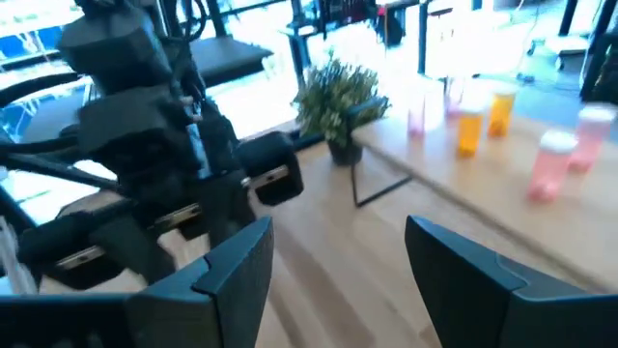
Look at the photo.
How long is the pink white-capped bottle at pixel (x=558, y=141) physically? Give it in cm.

About 6.7 cm.

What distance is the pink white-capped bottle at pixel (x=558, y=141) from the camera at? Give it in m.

Estimated at 0.270 m.

